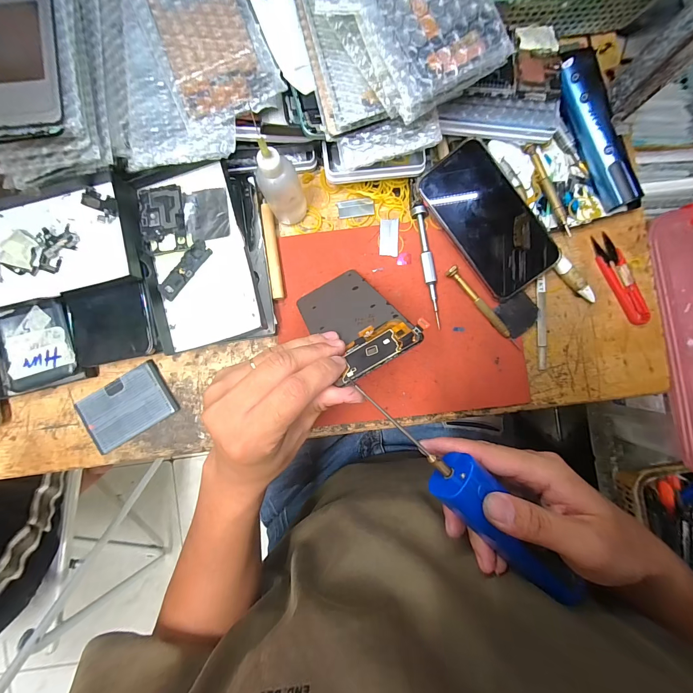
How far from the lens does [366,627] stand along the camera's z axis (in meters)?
0.217

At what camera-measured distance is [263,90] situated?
26.3 cm

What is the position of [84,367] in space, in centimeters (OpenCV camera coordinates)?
(-25.6, 2.0, 31.5)

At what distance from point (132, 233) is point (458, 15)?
0.317 metres

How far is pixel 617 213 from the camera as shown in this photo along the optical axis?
13.15 inches

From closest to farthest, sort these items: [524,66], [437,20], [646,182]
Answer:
[437,20]
[524,66]
[646,182]

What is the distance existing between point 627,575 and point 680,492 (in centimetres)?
43.5

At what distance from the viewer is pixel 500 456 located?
0.228m

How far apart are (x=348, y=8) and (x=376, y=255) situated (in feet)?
0.599

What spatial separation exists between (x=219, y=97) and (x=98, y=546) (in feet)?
2.792

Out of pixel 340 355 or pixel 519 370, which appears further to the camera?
pixel 519 370

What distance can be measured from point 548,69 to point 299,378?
0.369 metres

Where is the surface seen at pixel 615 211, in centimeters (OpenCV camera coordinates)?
(27.8, -13.9, 33.2)

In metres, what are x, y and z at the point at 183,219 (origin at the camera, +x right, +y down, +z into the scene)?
(-0.161, -0.125, 0.318)

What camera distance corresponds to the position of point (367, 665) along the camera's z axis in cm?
19.4

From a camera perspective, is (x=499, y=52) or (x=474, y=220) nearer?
(x=499, y=52)

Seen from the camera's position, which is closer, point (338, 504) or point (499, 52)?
point (499, 52)

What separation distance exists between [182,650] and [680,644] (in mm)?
358

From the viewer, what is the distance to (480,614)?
222 millimetres

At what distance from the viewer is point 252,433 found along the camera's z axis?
189 millimetres

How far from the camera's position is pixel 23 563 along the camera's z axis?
52.6cm

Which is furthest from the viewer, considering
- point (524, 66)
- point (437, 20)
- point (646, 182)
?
point (646, 182)

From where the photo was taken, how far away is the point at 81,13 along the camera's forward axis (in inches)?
10.69
